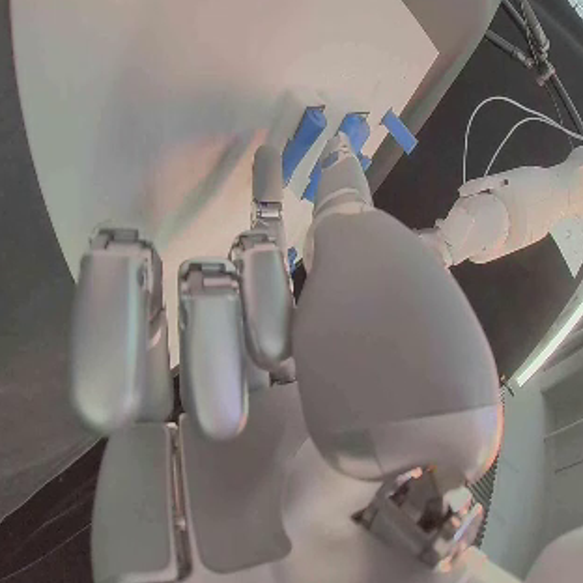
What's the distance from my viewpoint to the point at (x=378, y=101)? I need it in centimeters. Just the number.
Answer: 19.2
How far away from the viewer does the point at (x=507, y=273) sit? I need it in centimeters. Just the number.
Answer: 66.2
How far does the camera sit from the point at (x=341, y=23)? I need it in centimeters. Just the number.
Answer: 9.0
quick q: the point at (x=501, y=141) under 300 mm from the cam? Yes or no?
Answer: no
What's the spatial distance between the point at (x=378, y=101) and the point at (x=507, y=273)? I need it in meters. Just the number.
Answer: 0.812
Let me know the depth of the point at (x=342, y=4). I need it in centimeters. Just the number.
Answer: 8.1
